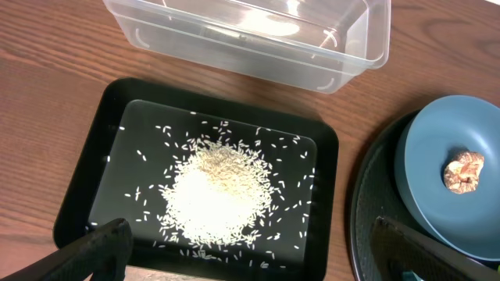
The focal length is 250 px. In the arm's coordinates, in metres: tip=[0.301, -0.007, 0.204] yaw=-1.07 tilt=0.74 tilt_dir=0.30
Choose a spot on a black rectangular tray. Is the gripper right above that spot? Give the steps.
Black rectangular tray: at (108, 178)
Spot straight below the gripper: (218, 216)
Gap right in the picture ≈ -0.127 m
Gap up in the picture ≈ 0.041 m
Picture right, in the arm's axes = (cos(yaw), sin(yaw)) = (cos(-1.07), sin(-1.07)) = (0.480, -0.877)
Picture up, in the arm's axes = (-sin(yaw), cos(yaw)) = (0.877, 0.480)
Move = gap right · picture right + gap up · picture up = -0.127 · (0.480, -0.877) + 0.041 · (0.877, 0.480) = (-0.025, 0.131) m
Target = tip + move = (0.301, -0.007) + (-0.025, 0.131) = (0.276, 0.124) m
Length of the move = √((-0.025)² + 0.131²) = 0.133 m
Lined up (within 0.02 m)? 0.133 ≥ 0.02, so no
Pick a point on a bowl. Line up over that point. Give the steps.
Bowl: at (454, 127)
Spot straight below the gripper: (218, 216)
Gap right in the picture ≈ 0.329 m
Gap up in the picture ≈ 0.123 m
Picture right, in the arm's axes = (cos(yaw), sin(yaw)) = (cos(-1.07), sin(-1.07)) = (0.480, -0.877)
Picture up, in the arm's axes = (-sin(yaw), cos(yaw)) = (0.877, 0.480)
Move = gap right · picture right + gap up · picture up = 0.329 · (0.480, -0.877) + 0.123 · (0.877, 0.480) = (0.266, -0.229) m
Target = tip + move = (0.301, -0.007) + (0.266, -0.229) = (0.567, -0.236) m
Length of the move = √(0.266² + (-0.229)²) = 0.351 m
Lined up to begin with (within 0.02 m)? 0.351 ≥ 0.02, so no
